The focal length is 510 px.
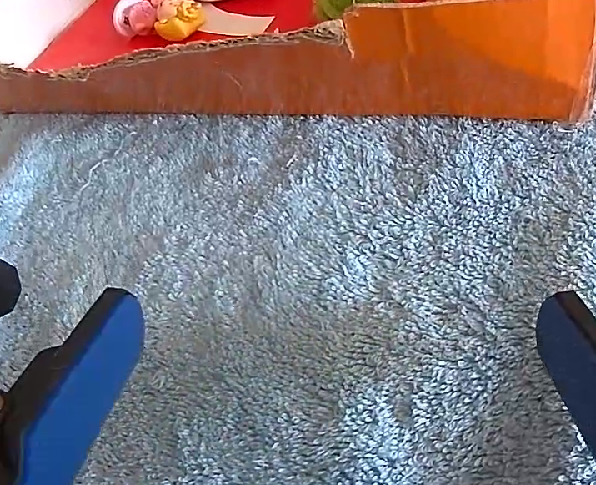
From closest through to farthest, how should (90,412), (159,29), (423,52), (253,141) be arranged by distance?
(90,412) → (423,52) → (253,141) → (159,29)

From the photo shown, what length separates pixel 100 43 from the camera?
242mm

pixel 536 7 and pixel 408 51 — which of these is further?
pixel 408 51

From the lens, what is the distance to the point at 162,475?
12.5 centimetres

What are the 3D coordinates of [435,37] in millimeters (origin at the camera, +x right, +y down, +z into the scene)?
(37, -54, 126)

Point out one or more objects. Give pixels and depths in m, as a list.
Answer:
- cardboard box [467, 38]: 0.125 m
- blue towel [425, 205]: 0.151 m

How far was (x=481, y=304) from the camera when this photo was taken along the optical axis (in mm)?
131

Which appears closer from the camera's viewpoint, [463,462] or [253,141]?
[463,462]

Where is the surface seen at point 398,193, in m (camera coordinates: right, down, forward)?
(0.031, -0.015, 0.157)

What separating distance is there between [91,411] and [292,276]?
0.074m

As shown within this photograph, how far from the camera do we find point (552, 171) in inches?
5.74

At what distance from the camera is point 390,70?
144mm

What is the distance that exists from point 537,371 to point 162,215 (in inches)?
5.06

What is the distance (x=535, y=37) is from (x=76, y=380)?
138 millimetres

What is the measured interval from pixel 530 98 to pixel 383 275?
0.073 metres

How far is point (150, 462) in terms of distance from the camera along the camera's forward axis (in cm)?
12.8

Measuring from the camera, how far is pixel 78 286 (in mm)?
166

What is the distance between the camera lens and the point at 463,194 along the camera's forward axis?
150mm
